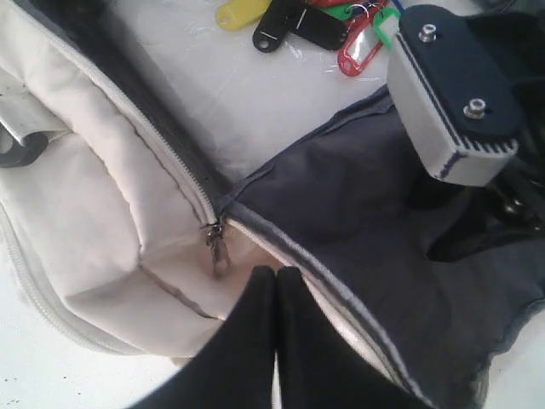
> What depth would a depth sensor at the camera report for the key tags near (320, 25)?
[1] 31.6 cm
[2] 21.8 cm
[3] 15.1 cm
1
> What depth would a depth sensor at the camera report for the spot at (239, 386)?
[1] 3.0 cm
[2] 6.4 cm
2
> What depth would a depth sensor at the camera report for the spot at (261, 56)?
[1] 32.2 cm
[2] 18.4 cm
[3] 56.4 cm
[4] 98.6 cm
1
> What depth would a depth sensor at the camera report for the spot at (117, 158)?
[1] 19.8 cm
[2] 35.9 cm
1
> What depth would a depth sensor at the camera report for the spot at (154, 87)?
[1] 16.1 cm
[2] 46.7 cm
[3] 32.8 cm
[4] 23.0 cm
3
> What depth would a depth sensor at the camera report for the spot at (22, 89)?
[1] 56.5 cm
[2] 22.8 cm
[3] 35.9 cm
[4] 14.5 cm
2
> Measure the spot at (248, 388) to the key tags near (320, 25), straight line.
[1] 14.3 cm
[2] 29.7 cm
2
